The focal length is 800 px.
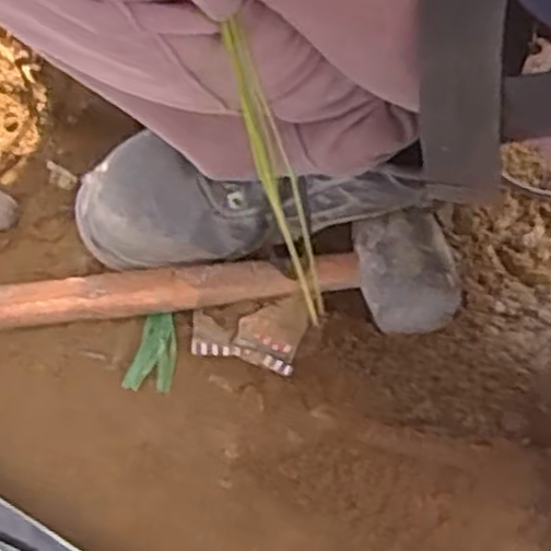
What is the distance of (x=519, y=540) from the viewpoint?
476 mm

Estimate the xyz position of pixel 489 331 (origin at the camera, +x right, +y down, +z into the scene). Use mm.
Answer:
(147, 39, 560)

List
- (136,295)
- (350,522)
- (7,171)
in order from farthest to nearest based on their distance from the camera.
1. (7,171)
2. (136,295)
3. (350,522)

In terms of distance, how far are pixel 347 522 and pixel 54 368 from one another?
0.714 feet

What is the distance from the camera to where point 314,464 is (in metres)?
0.494

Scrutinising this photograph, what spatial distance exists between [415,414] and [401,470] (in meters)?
0.037

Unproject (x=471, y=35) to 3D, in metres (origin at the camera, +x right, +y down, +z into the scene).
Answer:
(0.069, -0.085, 0.287)

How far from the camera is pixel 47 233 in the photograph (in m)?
0.585

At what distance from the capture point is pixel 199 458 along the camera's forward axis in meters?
0.501

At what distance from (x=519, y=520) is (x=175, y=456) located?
0.698ft

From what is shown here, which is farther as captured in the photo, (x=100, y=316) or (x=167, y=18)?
(x=100, y=316)

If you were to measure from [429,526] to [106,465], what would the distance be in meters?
0.202

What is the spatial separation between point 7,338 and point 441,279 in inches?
11.58

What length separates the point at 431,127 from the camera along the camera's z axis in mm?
317

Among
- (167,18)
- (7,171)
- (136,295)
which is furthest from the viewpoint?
(7,171)

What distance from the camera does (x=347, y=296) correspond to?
1.819ft

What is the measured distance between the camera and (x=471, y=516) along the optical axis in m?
0.484

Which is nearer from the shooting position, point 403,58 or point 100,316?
point 403,58

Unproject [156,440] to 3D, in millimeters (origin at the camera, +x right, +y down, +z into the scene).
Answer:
(-76, 106, 506)

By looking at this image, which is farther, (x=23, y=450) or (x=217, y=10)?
(x=23, y=450)

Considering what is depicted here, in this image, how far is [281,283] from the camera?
536 millimetres

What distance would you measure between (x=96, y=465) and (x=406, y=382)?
20.5 centimetres

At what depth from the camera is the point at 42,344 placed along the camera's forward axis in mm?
540
